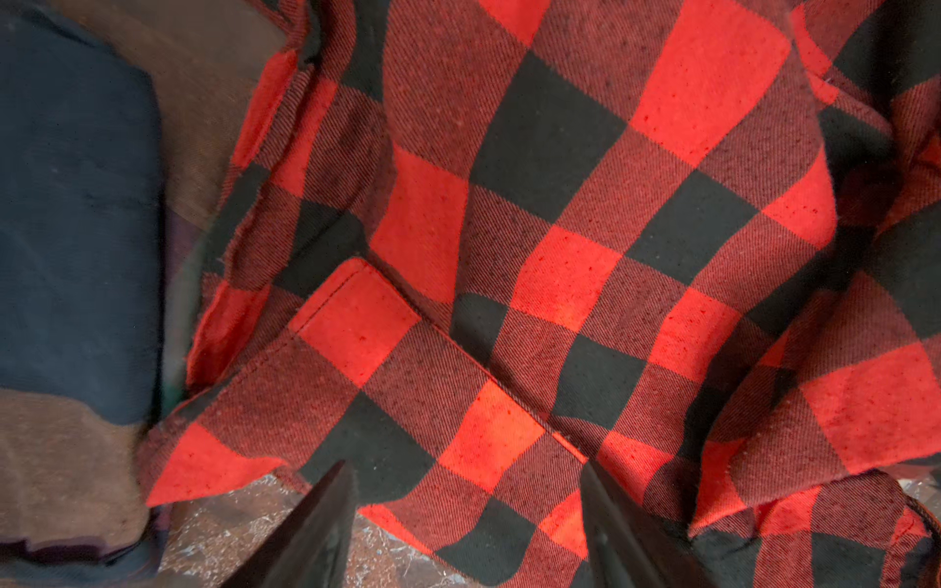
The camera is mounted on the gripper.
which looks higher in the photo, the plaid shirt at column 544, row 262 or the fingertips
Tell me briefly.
The plaid shirt at column 544, row 262 is higher in the photo.

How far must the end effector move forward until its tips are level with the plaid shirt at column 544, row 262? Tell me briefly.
5.9 cm more.

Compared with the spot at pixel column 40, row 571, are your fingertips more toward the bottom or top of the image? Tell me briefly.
The fingertips are nearer the top of the image than the spot at pixel column 40, row 571.

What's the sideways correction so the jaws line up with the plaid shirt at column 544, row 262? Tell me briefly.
I'd say 3.1 cm right.

